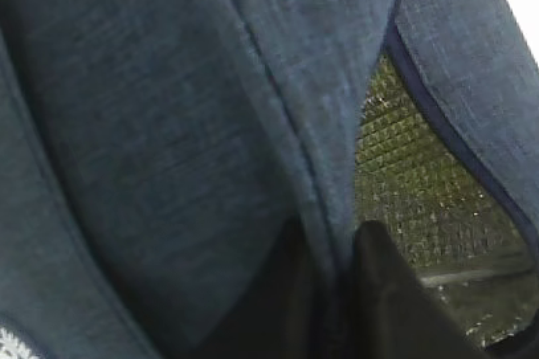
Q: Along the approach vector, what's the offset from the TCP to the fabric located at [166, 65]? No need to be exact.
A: 5mm.
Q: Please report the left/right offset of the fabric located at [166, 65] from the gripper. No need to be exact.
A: Left: 30mm.
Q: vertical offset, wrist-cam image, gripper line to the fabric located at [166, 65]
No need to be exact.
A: Up: 39mm.
